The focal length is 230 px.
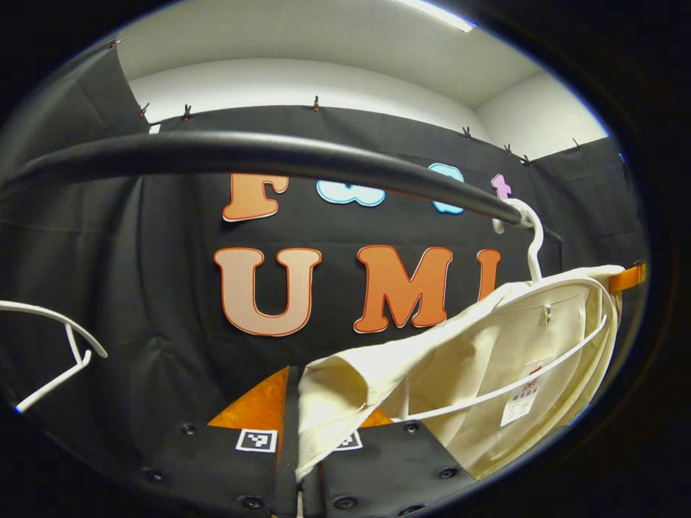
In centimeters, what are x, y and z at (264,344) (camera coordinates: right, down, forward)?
(-23.5, 29.8, 62.0)

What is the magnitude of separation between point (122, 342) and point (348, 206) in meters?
0.831

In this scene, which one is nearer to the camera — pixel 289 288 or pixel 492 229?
pixel 289 288

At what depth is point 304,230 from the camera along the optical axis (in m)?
0.645

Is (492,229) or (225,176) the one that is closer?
(225,176)

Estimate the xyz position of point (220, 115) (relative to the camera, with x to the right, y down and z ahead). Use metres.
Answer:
(-0.502, -0.733, 0.712)

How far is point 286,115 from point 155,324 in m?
1.044

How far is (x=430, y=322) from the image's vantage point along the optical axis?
2.435 feet

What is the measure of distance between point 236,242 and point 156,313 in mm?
377

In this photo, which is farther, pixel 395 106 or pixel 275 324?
pixel 395 106

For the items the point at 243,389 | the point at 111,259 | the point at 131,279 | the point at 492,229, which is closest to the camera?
the point at 111,259

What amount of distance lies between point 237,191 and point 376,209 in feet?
1.428

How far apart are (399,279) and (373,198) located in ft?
0.972

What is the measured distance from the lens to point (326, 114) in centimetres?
82.7

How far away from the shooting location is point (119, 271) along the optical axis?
0.418 metres

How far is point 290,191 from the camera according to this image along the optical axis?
64.9 centimetres

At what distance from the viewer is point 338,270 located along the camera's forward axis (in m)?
0.659

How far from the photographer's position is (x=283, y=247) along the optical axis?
0.631m

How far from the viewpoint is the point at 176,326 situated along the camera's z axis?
1.847 feet

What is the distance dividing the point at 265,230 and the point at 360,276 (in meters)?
0.315

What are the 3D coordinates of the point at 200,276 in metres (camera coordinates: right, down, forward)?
(-0.446, 0.063, 0.610)

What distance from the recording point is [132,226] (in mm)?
484

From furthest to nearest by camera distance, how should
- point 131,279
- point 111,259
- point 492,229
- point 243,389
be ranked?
point 492,229 > point 243,389 > point 131,279 > point 111,259
